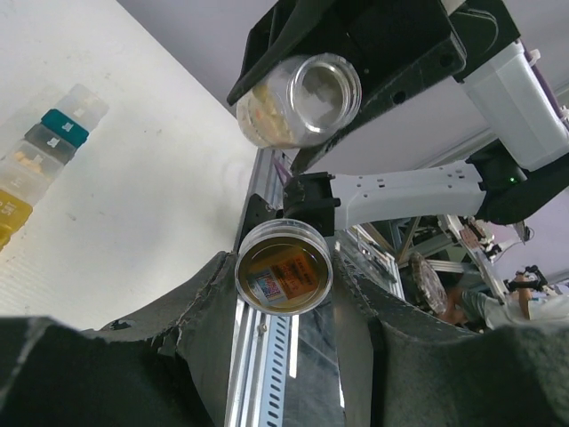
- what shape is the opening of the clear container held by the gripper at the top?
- it's round.
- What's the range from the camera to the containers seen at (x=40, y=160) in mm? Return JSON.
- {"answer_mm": 307}
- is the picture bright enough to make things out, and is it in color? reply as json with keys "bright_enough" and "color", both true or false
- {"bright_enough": true, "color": true}
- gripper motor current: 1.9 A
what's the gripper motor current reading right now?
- the gripper motor current is 1.9 A.
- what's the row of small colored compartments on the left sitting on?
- the white table surface
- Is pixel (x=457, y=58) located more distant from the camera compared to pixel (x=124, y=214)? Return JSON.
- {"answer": false}
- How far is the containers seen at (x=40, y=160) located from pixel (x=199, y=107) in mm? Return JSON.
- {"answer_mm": 332}
